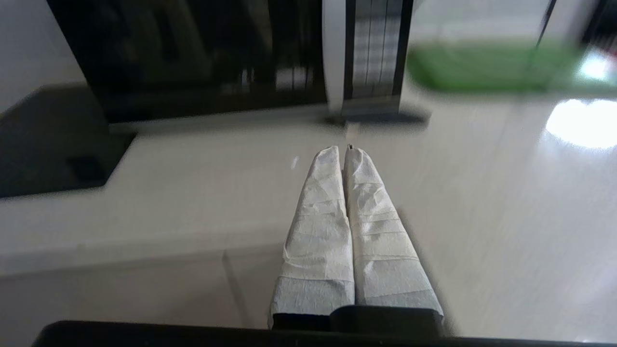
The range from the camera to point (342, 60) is 18 in.
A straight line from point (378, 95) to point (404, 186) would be 7 in long.
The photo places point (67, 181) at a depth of 17 in.
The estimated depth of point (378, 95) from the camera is 20 in.
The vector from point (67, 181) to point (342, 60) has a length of 17 in.
